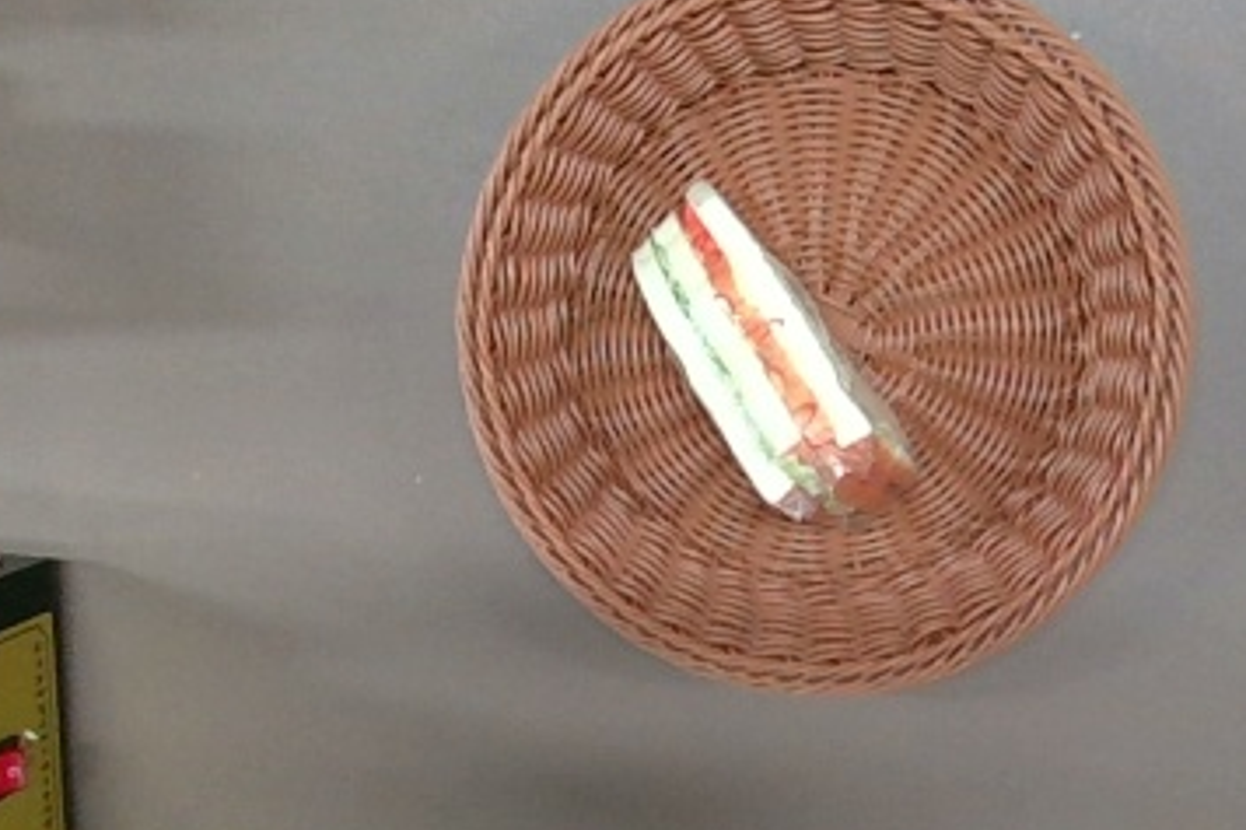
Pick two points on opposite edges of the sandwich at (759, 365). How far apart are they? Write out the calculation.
True span ~ 5.3 cm
Opposite edges: (703, 406), (820, 322)
Span in the image = sqrt((820 - 703)**2 + (406 - 322)**2) = 144 px
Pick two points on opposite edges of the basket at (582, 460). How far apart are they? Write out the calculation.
True span ~ 29.0 cm
Opposite edges: (461, 340), (1191, 299)
Span in the image = sqrt((1191 - 461)**2 + (340 - 299)**2) = 731 px
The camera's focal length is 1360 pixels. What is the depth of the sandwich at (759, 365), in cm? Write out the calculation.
Distance = focal length * true span / span in the image = 1360 * 5.3 / 144 = 50.1 cm
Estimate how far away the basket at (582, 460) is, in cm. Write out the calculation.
Distance = focal length * true span / span in the image = 1360 * 29.0 / 731 = 54.0 cm
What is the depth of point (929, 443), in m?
0.59
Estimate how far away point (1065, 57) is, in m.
0.51
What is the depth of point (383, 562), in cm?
63.0
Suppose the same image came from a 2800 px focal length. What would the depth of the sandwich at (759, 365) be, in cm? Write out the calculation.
Distance = focal length * true span / span in the image = 2800 * 5.3 / 144 = 103.1 cm
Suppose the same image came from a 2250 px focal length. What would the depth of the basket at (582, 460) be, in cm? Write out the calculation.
Distance = focal length * true span / span in the image = 2250 * 29.0 / 731 = 89.3 cm
